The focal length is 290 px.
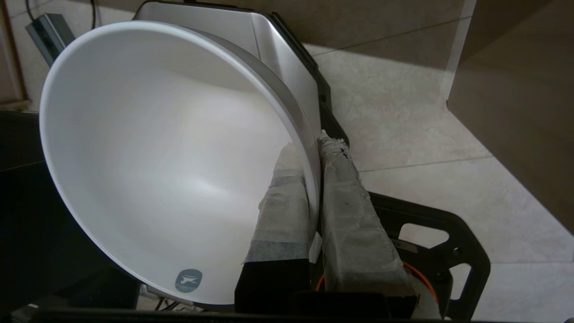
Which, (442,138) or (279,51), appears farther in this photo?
(442,138)

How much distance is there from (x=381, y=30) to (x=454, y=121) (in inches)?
11.31

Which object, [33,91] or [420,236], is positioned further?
[33,91]

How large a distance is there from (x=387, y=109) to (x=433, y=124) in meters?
0.12

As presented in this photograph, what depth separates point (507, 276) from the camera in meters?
0.84

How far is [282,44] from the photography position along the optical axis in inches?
20.10

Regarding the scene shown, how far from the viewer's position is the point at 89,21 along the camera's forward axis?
33.10 inches

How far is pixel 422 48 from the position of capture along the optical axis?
0.67 metres

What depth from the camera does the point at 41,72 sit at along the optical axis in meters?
0.96

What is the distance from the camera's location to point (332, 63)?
0.73 meters

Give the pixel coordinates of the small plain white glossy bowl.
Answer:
(161,162)

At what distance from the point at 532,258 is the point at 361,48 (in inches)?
29.67

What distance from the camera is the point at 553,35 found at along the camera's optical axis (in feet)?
1.05

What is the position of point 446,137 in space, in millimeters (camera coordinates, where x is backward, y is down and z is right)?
(-733, -65, 401)

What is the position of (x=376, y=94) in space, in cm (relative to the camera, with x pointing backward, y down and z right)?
(-73.3, -17.2, 22.3)

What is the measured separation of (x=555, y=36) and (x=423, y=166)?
0.49 meters

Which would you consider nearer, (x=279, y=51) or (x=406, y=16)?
(x=279, y=51)

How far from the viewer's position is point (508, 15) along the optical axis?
1.419 ft
